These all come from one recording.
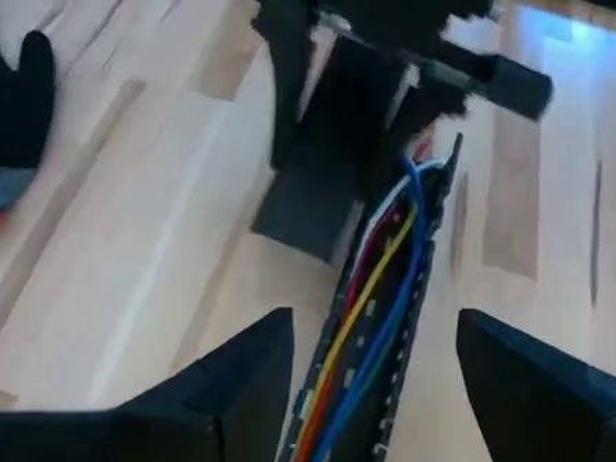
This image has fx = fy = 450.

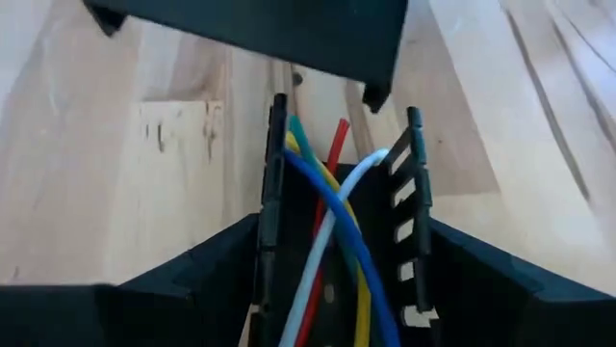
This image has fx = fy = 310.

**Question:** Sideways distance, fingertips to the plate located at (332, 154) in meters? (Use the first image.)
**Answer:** 0.013 to the left

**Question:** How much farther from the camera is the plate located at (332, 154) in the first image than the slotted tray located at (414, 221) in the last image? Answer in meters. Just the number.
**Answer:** 0.152

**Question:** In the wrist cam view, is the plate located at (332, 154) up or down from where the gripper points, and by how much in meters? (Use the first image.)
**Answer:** 0.021 up

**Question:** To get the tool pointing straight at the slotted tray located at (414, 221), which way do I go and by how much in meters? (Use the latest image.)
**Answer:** 0.025 to the right and 0.005 up

